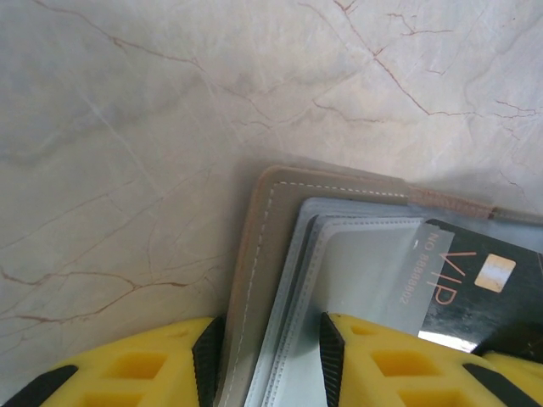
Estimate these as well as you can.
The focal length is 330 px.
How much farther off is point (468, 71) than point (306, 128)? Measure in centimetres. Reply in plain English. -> The distance from the camera to point (468, 71) exceeds that to point (306, 128) by 2.3 cm.
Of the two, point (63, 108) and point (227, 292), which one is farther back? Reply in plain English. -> Depth comparison of point (63, 108) and point (227, 292): the farther is point (227, 292).
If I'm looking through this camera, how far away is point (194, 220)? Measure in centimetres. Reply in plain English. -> The estimated depth of point (194, 220) from the camera is 7.7 cm.
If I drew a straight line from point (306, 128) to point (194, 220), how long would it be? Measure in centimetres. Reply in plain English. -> From point (306, 128) to point (194, 220) it is 3.6 cm.
